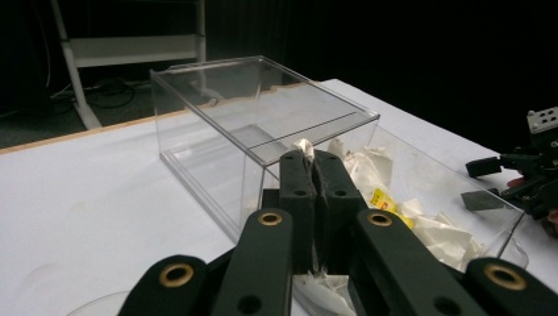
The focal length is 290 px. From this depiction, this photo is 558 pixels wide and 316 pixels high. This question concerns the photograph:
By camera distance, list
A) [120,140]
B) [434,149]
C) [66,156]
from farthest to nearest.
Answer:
[434,149] → [120,140] → [66,156]

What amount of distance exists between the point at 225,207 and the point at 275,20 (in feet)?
7.17

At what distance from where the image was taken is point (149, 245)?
0.26m

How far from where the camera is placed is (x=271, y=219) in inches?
2.88

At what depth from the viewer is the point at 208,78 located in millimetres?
342

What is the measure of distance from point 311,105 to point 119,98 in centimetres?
180.0

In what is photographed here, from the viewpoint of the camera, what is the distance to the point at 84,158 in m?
0.33

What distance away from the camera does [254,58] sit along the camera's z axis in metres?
0.38

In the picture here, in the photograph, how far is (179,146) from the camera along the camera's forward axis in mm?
298

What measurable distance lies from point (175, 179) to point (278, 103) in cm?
16.4

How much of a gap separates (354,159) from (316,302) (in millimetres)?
132

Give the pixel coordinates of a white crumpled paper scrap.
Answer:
(303, 148)

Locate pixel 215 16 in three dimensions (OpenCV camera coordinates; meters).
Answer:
(-0.440, -0.975, 1.953)

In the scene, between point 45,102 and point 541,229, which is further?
point 45,102

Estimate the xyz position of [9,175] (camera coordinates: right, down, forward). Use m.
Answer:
(-0.281, 0.018, 0.296)

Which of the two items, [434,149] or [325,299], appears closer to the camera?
[325,299]

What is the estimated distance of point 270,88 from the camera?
1.274 feet

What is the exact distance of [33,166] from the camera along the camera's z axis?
310 mm
